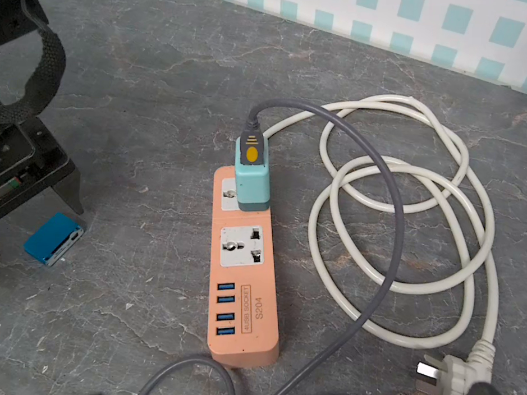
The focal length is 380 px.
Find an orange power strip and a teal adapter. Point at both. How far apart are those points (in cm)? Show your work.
Orange power strip: pixel (241, 329), depth ≈ 26.2 cm
Teal adapter: pixel (252, 144), depth ≈ 26.6 cm
Difference across the image ≈ 12.1 cm
Depth difference = 26.6 − 26.2 = 0.4 cm
Distance = √(difference across the image² + depth difference²) = √(12.1² + 0.4²) = 12.1 cm
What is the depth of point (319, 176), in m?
0.38
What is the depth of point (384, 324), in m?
0.29
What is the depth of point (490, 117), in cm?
43.4
